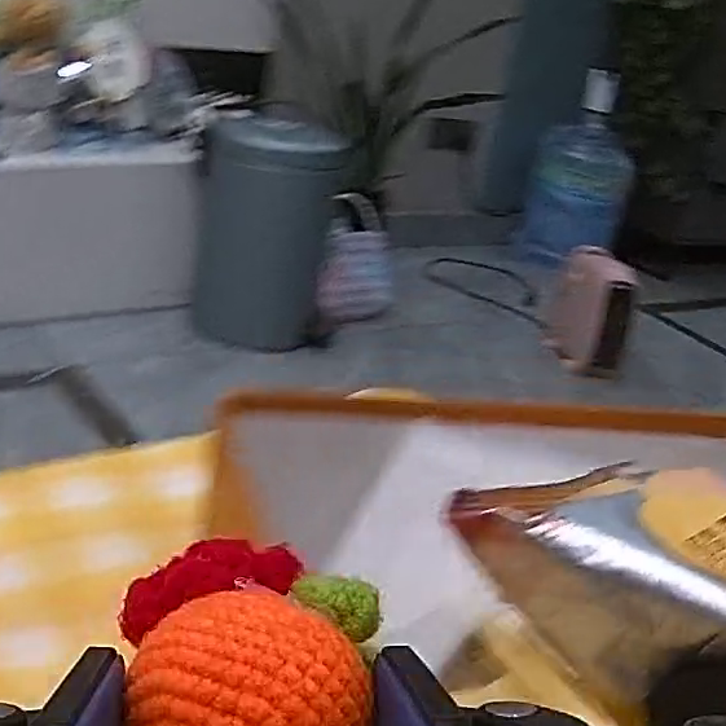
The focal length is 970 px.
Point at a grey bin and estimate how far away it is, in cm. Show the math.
Location: (272, 175)
Opposite edges: (243, 345), (284, 120)
Size in pixels = sqrt((284 - 243)^2 + (345 - 120)^2) = 229 px
Real size: about 42.0 cm
Depth = focal length * real size / size in pixels = 970 * 42.0 / 229 = 177.9 cm
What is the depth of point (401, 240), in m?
2.49
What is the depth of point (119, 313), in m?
1.84
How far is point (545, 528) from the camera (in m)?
0.17
